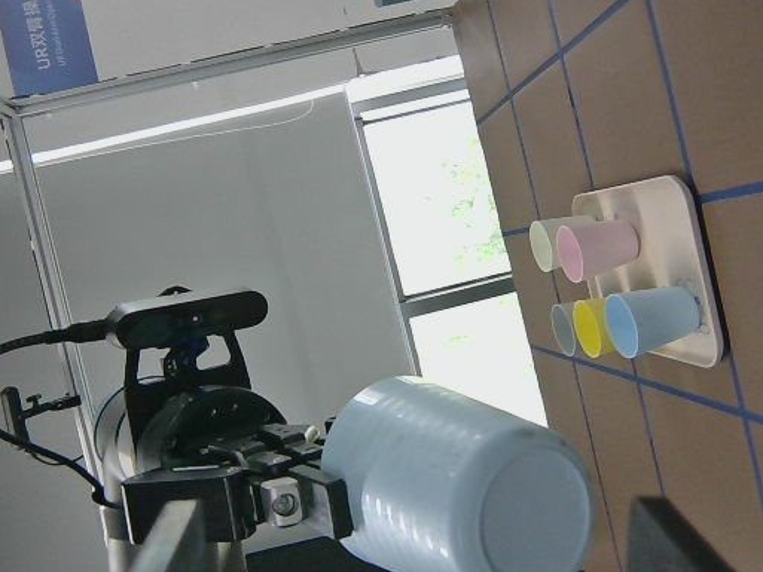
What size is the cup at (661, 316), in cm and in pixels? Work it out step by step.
Physical size ≈ 10.0 cm
Endpoints: (609, 329), (698, 307)
Size in the image = √((698 - 609)² + (329 - 307)²) = 92 px
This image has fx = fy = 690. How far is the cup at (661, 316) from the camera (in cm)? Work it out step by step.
Depth = focal length × physical size / size in the image = 690 × 10.0 / 92 = 75.0 cm
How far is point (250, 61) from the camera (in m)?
1.575
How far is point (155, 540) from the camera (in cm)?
12.7
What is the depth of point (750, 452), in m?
0.742
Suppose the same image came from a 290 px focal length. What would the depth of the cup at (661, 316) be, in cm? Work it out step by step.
Depth = focal length × physical size / size in the image = 290 × 10.0 / 92 = 31.5 cm
